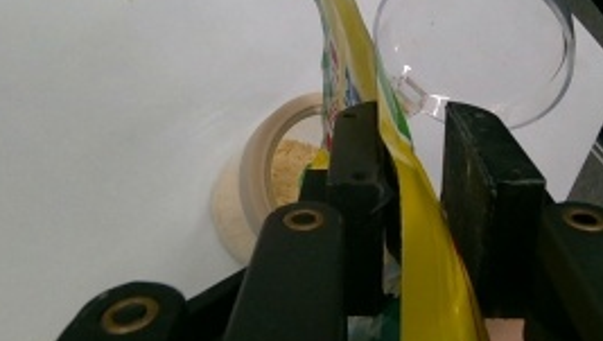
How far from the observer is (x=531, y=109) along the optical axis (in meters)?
0.185

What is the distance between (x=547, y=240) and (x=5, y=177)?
0.853 feet

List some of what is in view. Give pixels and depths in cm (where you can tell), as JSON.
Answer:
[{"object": "cup", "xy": [484, 25], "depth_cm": 17.8}, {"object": "bag", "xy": [337, 14]}]

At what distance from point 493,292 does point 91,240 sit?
0.230 m

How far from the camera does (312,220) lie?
7.7 cm

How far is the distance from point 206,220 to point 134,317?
0.728ft

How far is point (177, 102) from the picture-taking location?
0.954 ft

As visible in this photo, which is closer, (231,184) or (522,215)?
(522,215)

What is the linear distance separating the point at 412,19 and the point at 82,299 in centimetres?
20.6

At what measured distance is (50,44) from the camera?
0.903ft

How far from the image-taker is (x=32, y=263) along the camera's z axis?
10.03 inches

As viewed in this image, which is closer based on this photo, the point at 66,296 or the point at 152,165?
the point at 66,296

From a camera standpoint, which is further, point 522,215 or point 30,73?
point 30,73

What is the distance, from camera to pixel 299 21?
326 mm

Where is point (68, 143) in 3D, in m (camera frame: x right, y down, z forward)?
(-0.119, -0.015, 0.269)

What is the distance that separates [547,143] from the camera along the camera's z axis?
376 millimetres

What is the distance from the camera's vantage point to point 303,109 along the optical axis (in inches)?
8.42

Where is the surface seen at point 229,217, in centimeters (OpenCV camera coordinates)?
(-3.9, 2.6, 28.4)
